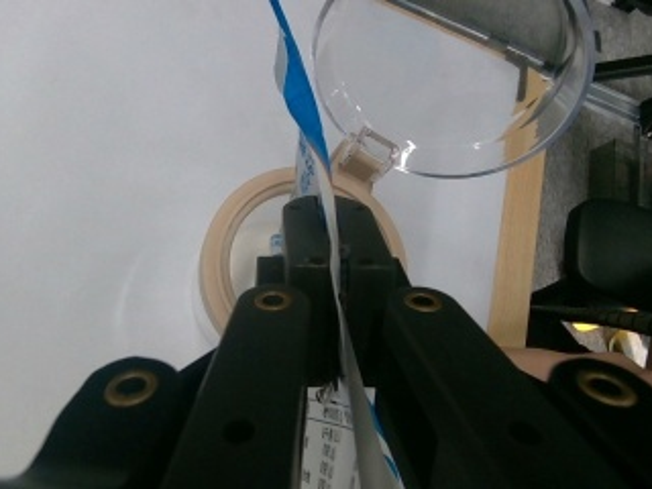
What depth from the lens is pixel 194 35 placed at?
0.900 feet

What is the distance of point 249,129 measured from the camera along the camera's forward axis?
272 millimetres

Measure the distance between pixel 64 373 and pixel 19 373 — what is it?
2.0 centimetres

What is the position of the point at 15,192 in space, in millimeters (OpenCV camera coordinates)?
(-164, -27, 221)

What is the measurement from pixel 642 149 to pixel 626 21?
0.434 meters

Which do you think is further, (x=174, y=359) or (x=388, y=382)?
(x=174, y=359)

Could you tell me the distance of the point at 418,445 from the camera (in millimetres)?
66

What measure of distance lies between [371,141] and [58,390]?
7.44 inches

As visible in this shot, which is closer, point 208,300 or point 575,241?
point 208,300

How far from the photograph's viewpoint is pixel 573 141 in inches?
52.24

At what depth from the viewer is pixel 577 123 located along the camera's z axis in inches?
53.03

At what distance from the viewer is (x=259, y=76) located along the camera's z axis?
28.3 centimetres

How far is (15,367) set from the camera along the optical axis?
203 mm

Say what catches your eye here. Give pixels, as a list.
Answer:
- thin strip [310, 131]

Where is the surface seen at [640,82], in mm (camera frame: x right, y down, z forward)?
(994, -514, 1470)

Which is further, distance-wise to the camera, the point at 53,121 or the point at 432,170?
the point at 53,121

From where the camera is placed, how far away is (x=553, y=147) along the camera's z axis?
1294mm

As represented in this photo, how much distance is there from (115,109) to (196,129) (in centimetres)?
4.7
